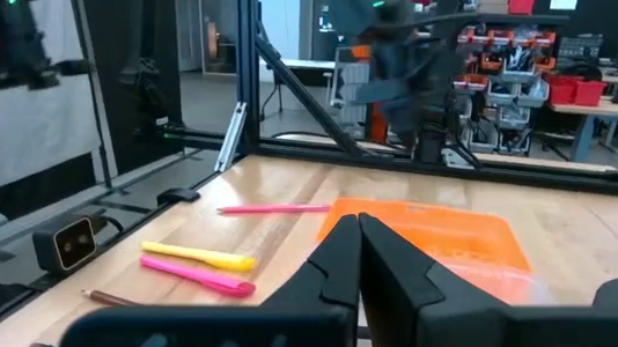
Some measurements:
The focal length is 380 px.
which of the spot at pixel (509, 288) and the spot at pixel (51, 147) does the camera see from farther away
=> spot at pixel (51, 147)
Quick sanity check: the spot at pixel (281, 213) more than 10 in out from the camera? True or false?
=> True.
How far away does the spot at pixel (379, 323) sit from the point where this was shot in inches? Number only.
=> 3.2
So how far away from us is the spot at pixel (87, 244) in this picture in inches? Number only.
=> 15.6
